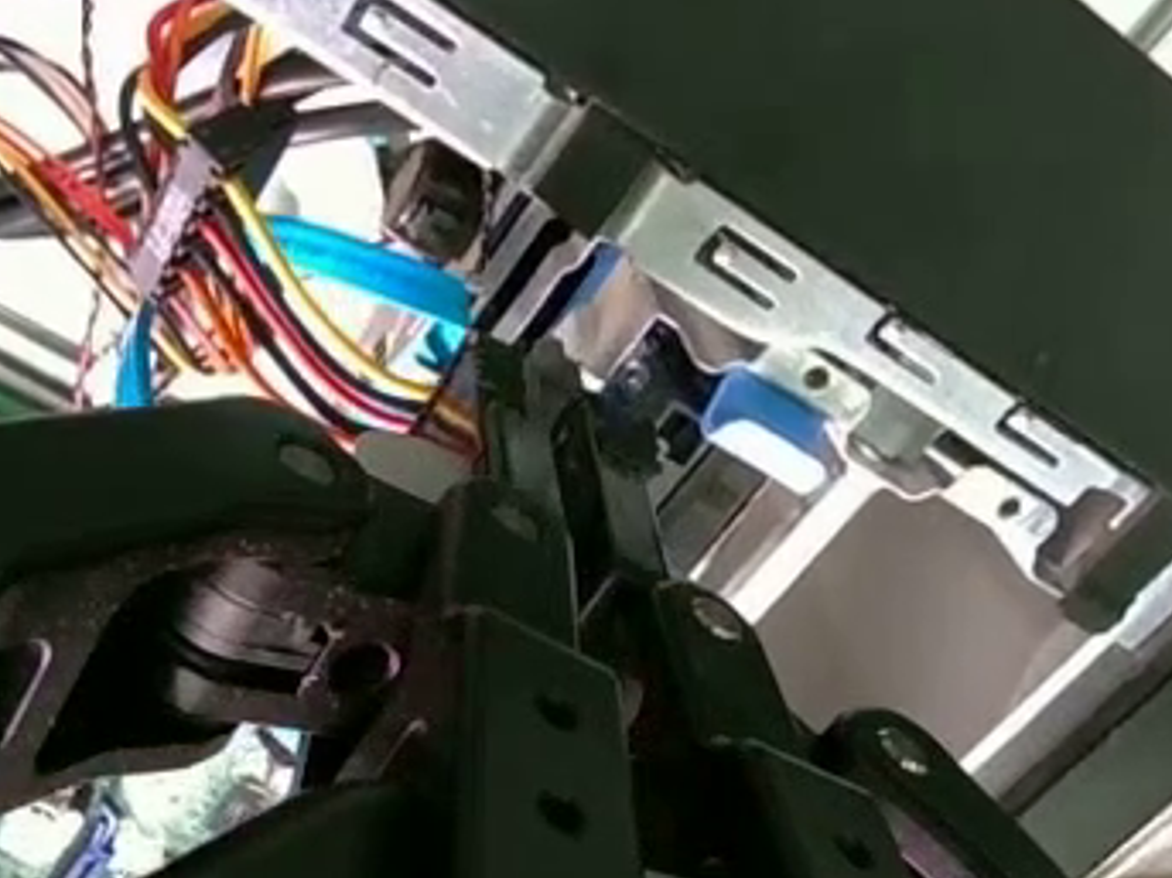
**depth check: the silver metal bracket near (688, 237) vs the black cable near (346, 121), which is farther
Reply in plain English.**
Probably the black cable.

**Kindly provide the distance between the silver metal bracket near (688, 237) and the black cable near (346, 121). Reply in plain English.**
Close to 4.1 inches.

